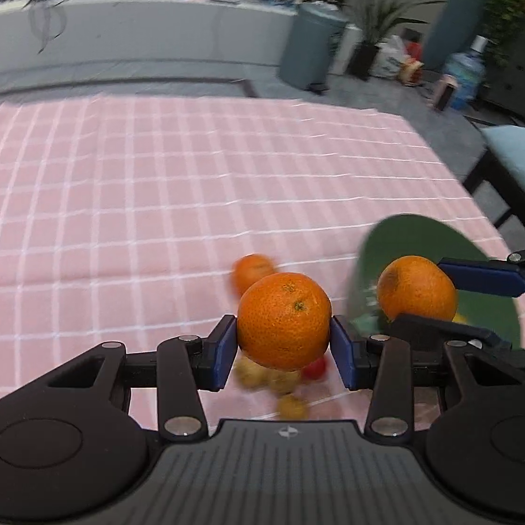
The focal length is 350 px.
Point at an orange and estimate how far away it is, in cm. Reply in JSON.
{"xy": [284, 311], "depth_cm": 13.9}
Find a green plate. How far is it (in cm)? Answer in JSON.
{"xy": [397, 237], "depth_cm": 34.8}
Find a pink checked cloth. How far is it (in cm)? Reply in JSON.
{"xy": [67, 226], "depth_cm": 30.7}
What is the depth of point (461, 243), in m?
0.35
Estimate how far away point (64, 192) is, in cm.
33.1
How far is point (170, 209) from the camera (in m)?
0.36
